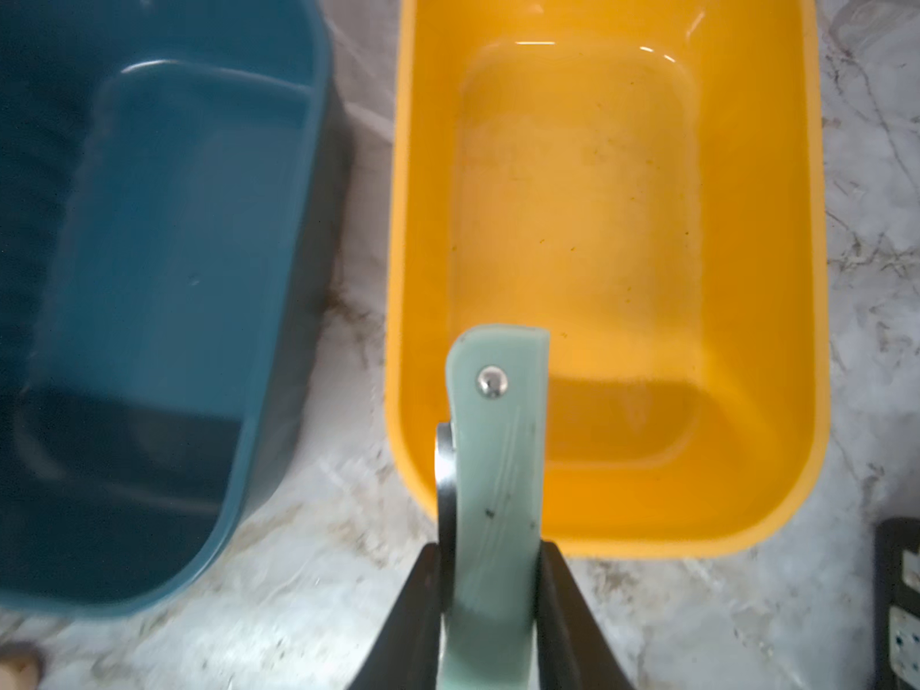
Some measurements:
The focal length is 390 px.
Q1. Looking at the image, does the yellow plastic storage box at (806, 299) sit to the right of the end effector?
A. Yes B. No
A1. A

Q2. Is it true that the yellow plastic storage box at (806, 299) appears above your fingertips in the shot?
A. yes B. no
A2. A

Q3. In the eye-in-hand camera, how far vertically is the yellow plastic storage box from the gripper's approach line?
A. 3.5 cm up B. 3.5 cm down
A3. A

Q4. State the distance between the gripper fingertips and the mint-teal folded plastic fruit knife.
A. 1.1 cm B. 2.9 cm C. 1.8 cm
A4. B

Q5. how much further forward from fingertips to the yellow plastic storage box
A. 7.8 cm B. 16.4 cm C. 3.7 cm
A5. A

